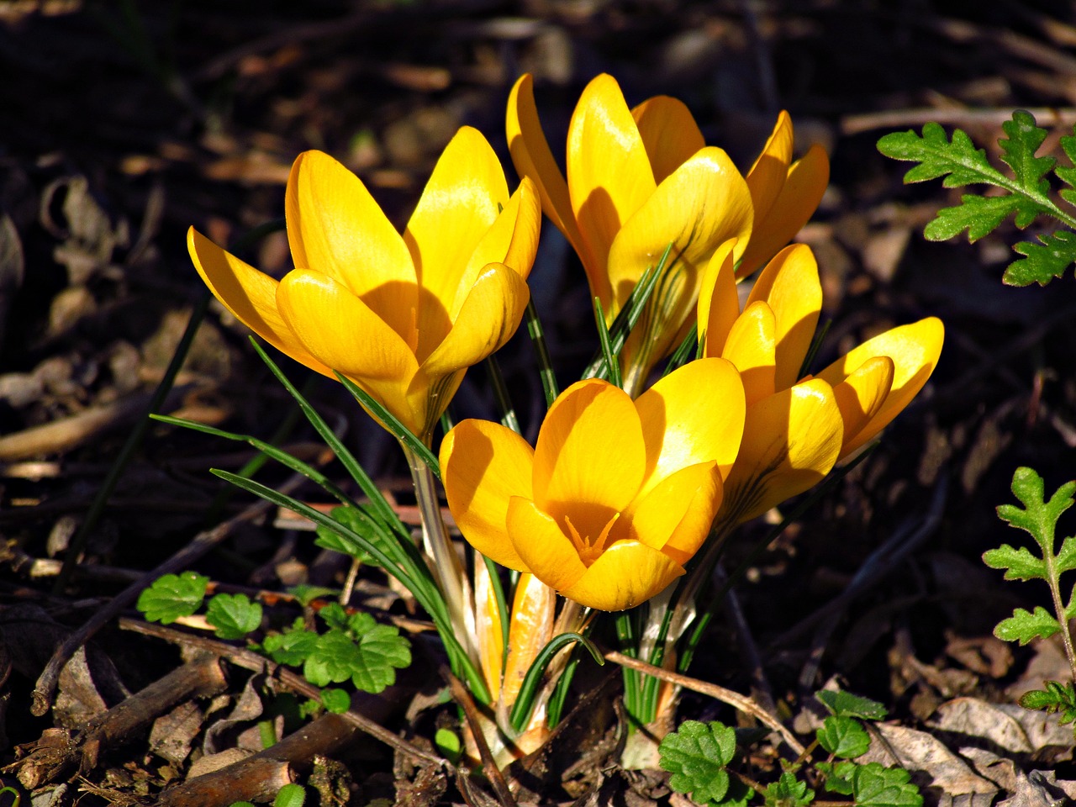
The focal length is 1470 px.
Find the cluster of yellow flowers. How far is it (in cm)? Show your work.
Pixel: (598, 430)
Endpoints: (194, 231), (899, 409)
Span in pixels = √((899 − 194)² + (409 − 231)²) = 727 px
Actual span ≈ 9.3 cm
Distance from the camera = focal length × actual span ÷ span in pixels = 1470 × 9.3 ÷ 727 = 18.8 cm
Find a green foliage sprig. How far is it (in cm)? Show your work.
Pixel: (297, 640)
Endpoints: (145, 591), (409, 664)
Span in pixels = √((409 − 145)² + (664 − 591)²) = 274 px
Actual span ≈ 4.1 cm
Distance from the camera = focal length × actual span ÷ span in pixels = 1470 × 4.1 ÷ 274 = 22.0 cm
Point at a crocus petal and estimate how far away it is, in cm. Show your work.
Pixel: (606, 171)
Endpoints: (606, 74), (606, 307)
Span in pixels = 307 − 74 = 233 px
Actual span ≈ 3.2 cm
Distance from the camera = focal length × actual span ÷ span in pixels = 1470 × 3.2 ÷ 233 = 20.2 cm
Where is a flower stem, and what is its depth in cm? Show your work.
Pixel: (444, 554)
Endpoints: (403, 442), (476, 661)
Span in pixels = √((476 − 403)² + (661 − 442)²) = 231 px
Actual span ≈ 3.2 cm
Distance from the camera = focal length × actual span ÷ span in pixels = 1470 × 3.2 ÷ 231 = 20.4 cm
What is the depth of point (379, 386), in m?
0.19
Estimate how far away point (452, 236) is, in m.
0.20
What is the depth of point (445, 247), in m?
0.20
